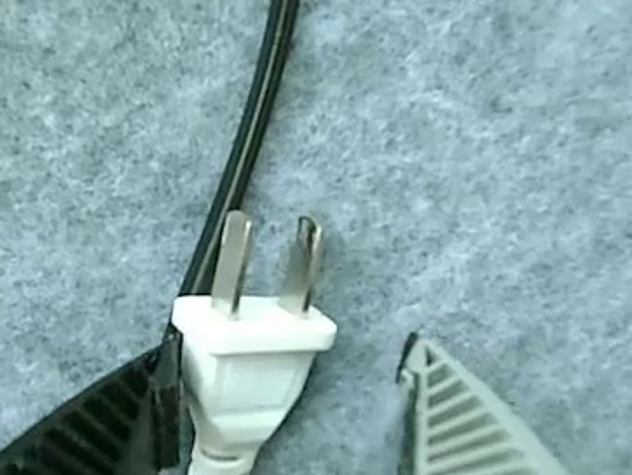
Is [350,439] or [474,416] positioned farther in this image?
[350,439]

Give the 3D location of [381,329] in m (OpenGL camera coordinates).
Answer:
(0.011, -0.015, -0.131)

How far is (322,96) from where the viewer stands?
0.12 metres

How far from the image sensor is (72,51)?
0.12 metres

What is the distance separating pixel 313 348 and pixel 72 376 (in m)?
0.04

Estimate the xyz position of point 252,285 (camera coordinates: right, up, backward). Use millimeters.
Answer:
(-10, -8, -129)

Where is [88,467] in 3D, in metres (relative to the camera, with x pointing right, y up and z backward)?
(-0.029, -0.029, -0.096)

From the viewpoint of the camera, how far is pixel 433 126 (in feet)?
0.41

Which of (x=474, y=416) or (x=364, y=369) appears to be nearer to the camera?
(x=474, y=416)

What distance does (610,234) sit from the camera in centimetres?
13.0

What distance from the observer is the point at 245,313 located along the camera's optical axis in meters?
0.12

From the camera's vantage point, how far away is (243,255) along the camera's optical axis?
0.12 meters

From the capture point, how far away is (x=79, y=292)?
12.7 cm

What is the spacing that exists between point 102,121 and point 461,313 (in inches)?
2.58

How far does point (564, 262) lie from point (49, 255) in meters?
0.08

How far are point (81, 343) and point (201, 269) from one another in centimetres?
2.5

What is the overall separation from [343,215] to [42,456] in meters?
0.06

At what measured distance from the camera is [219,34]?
0.391ft

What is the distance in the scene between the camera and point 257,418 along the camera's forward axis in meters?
0.12
